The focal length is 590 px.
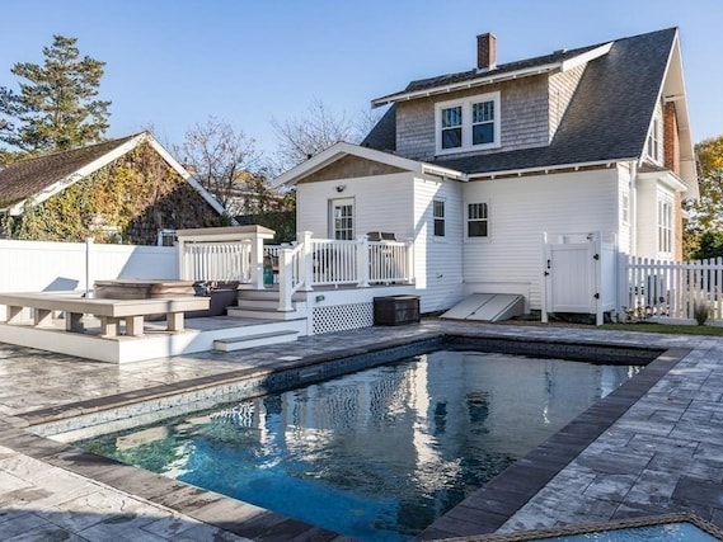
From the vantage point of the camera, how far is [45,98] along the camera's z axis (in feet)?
108

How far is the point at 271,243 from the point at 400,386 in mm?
13122

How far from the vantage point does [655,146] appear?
16.5 metres

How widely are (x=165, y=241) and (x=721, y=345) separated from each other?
1481 cm

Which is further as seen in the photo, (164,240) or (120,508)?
(164,240)

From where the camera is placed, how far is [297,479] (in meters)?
4.36

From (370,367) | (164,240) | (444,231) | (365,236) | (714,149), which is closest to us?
(370,367)

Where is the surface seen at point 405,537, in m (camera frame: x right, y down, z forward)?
(0.26, 1.54, 3.40)

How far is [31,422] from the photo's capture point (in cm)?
492

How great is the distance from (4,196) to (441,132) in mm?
12155

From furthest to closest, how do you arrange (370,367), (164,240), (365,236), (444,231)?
(164,240) → (444,231) → (365,236) → (370,367)

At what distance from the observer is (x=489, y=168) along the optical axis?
573 inches

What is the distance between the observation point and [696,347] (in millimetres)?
9105

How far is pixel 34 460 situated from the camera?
404 centimetres

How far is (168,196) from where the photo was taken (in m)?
18.1

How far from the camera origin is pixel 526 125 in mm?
14861

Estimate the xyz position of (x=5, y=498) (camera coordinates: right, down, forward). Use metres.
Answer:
(-2.03, 1.30, 3.36)

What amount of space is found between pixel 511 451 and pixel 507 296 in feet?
32.5

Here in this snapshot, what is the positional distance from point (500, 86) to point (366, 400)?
11.1 metres

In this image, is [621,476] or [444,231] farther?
[444,231]

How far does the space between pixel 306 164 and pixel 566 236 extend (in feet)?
21.7

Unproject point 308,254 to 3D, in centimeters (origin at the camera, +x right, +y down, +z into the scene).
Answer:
(-100, -31, 1104)
